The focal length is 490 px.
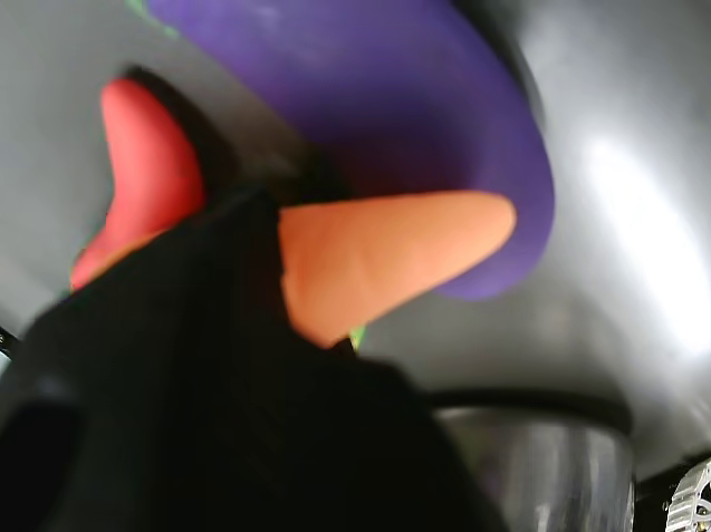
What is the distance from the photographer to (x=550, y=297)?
0.16 m

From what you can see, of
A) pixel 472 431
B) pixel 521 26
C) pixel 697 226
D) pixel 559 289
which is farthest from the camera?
pixel 472 431

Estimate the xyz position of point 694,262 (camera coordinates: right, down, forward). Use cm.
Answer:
(11.9, -0.1, 13.1)

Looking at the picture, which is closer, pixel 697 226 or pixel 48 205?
pixel 697 226

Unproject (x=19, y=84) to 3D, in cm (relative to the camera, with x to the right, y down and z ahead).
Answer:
(-12.1, -6.7, 12.6)

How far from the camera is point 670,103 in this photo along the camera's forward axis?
0.09 meters

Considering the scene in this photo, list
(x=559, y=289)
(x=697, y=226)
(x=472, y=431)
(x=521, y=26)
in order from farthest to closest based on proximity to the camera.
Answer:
(x=472, y=431)
(x=559, y=289)
(x=697, y=226)
(x=521, y=26)

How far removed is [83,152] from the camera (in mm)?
149

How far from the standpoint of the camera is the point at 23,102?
133mm

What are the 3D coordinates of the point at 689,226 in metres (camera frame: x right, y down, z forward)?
(0.107, -0.013, 0.121)

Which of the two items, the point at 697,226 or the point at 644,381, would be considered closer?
the point at 697,226

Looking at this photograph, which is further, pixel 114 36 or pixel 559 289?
pixel 559 289

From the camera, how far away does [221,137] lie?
13.5 cm

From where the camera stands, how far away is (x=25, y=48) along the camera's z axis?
0.11 meters

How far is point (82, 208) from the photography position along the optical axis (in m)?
0.17

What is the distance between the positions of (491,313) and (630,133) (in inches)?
3.58

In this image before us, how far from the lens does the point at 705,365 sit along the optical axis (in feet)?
0.58

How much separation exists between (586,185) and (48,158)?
191 millimetres

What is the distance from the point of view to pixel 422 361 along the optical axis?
21.3 centimetres

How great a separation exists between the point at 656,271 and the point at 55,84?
0.710 ft

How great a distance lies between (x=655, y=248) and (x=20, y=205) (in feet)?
0.87

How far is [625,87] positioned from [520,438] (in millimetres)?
162
